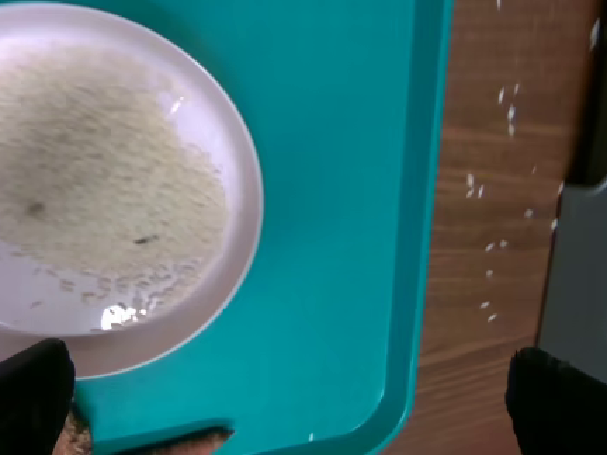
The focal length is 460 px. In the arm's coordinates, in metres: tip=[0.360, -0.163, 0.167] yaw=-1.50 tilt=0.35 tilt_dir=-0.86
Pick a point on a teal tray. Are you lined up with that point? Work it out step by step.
Teal tray: at (314, 25)
Where the gripper would land: (203, 192)
Offset right in the picture ≈ 0.062 m
Offset up in the picture ≈ 0.089 m
Picture right, in the arm's axes = (cos(yaw), sin(yaw)) = (cos(-1.50), sin(-1.50)) = (0.071, -0.997)
Picture up, in the arm's axes = (-sin(yaw), cos(yaw)) = (0.997, 0.071)
Move = offset right × picture right + offset up × picture up = 0.062 × (0.071, -0.997) + 0.089 × (0.997, 0.071) = (0.093, -0.055) m
Goal = tip + move = (0.360, -0.163) + (0.093, -0.055) = (0.453, -0.218) m
Distance to move = √(0.093² + (-0.055)²) = 0.108 m
Lined up (within 0.02 m)? 0.108 ≥ 0.02, so no
